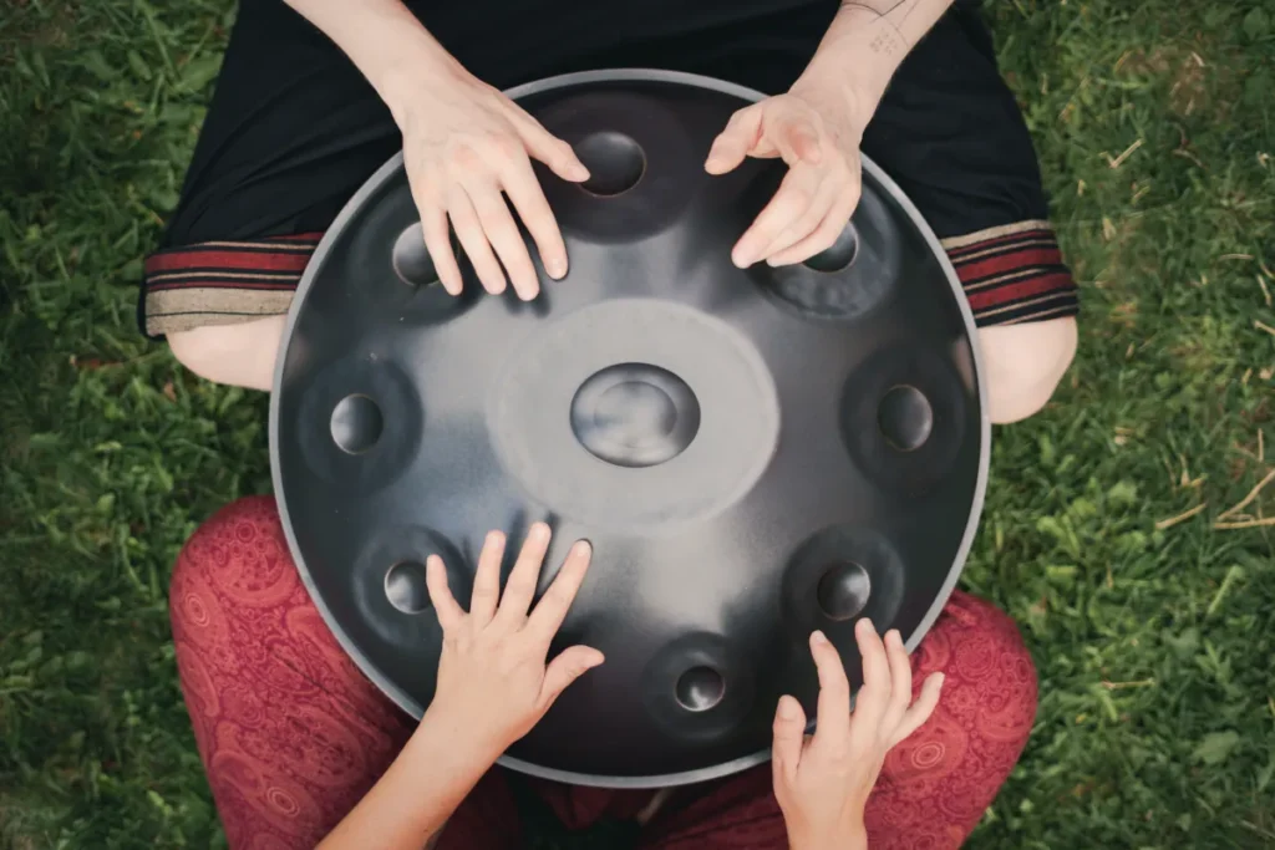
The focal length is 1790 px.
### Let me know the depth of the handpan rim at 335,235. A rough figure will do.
Looks like 132 cm.

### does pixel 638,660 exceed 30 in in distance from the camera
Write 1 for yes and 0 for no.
1

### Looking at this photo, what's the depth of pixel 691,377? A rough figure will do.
Pixel 691,377 sits about 124 cm away.

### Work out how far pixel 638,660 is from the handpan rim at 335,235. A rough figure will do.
38 cm

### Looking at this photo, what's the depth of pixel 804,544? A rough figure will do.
Close to 126 cm.

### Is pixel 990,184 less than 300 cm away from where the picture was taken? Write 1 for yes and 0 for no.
1

